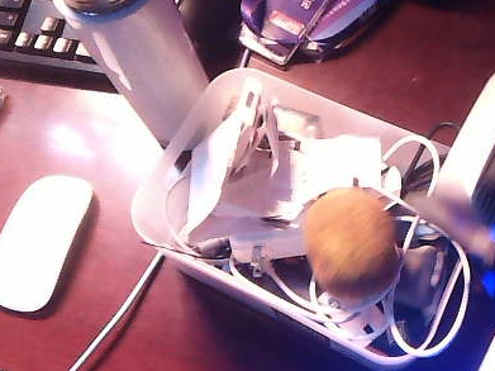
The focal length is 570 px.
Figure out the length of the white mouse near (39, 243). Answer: 117 mm
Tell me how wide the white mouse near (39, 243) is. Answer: 63 mm
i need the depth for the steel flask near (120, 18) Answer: 347 mm
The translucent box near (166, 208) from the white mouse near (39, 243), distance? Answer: 130 mm
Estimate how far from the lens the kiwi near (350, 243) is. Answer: 355 mm
